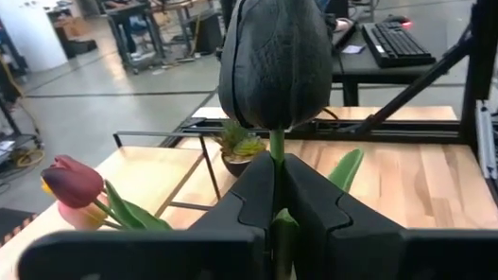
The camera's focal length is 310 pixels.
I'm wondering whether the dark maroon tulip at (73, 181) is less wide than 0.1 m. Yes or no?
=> Yes.
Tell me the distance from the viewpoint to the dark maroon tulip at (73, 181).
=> 0.239 m.
